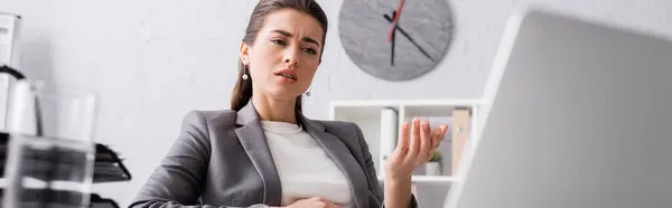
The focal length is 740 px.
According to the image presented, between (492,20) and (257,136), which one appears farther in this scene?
(492,20)

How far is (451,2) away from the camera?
2969 millimetres

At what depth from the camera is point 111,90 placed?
125 inches

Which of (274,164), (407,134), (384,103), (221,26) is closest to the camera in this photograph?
(407,134)

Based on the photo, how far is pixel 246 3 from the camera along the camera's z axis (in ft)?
10.2

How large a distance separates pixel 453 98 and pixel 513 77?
2410 mm

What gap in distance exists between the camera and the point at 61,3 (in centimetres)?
326

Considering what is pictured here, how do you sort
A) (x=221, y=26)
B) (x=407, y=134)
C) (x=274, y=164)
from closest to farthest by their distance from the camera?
(x=407, y=134) < (x=274, y=164) < (x=221, y=26)

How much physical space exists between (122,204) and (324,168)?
6.50 feet

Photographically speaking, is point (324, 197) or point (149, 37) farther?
point (149, 37)

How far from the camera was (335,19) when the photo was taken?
3014mm

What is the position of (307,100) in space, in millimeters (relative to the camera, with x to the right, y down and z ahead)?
(-113, -16, 2943)

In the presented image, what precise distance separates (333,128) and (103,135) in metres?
2.00

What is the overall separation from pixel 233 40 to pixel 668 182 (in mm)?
2701

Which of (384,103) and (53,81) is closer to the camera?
(384,103)

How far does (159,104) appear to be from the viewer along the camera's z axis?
312 centimetres

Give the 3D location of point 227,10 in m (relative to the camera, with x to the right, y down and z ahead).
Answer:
(-0.45, -0.39, 3.12)

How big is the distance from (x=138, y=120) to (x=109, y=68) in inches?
10.7

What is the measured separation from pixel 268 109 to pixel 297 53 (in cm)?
12

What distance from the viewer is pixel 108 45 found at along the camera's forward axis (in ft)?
10.6

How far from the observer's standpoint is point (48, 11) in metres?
3.24

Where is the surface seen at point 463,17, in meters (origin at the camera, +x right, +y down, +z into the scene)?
(0.50, -0.34, 2.95)

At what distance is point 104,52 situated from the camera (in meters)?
3.22
